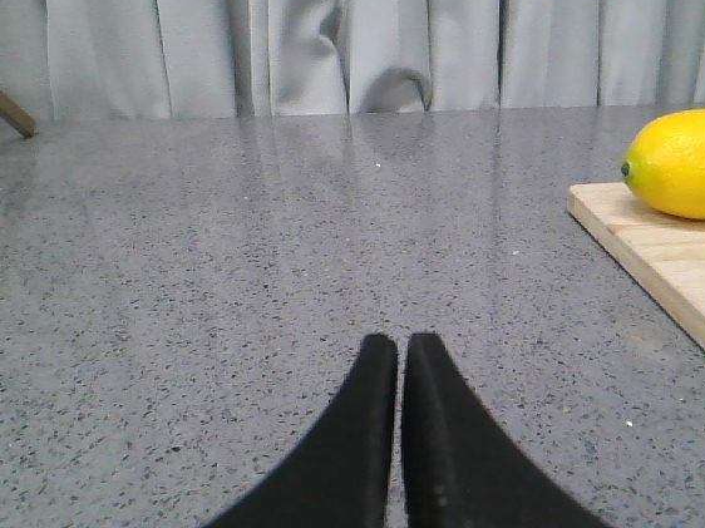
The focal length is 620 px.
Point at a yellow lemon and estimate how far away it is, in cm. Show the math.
Position in the image: (700, 163)
Endpoints: (699, 109), (699, 218)
Apparent span = 218 - 109 = 109 px
True span ~ 6.3 cm
Depth = focal length * true span / apparent span = 620 * 6.3 / 109 = 35.8 cm
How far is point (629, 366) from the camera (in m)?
0.267
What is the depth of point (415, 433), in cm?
9.1
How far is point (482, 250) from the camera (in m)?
0.375
